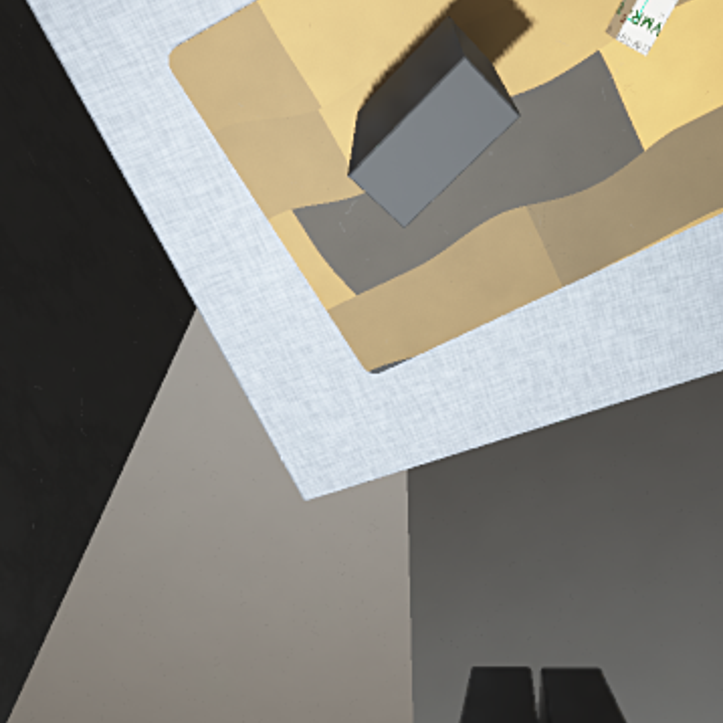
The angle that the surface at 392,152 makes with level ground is 1 deg.
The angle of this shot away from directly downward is 30 deg.
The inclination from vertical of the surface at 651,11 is 90 deg.
